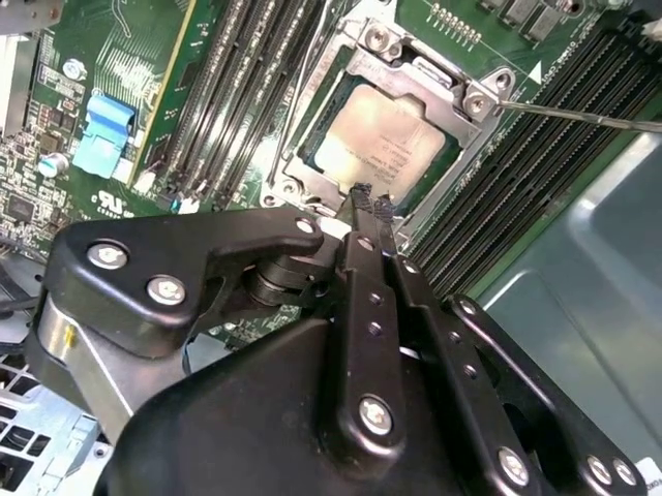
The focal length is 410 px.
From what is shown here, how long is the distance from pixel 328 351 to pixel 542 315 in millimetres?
132

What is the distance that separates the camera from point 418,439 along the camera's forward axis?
0.071 m

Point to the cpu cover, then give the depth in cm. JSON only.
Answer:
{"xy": [472, 99], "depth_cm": 15.8}

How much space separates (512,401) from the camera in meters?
0.103

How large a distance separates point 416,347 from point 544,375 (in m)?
0.038

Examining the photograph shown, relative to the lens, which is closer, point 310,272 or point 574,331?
point 310,272

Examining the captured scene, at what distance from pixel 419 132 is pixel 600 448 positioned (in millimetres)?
120

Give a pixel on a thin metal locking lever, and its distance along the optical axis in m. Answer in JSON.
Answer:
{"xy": [579, 117], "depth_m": 0.119}

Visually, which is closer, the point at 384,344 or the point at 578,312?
the point at 384,344

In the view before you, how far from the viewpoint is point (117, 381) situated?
2.52 inches

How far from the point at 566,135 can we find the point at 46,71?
0.701 feet

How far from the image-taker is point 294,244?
10.6cm

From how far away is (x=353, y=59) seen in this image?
15.1 centimetres

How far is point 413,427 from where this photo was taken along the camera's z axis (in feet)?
0.242

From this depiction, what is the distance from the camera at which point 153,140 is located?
151 millimetres

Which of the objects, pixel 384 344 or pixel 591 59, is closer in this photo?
pixel 384 344

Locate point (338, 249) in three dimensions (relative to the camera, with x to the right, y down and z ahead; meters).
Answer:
(0.003, 0.001, 0.124)

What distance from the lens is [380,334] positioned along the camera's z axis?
82mm

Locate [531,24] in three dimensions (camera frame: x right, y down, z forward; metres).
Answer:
(0.071, -0.078, 0.143)
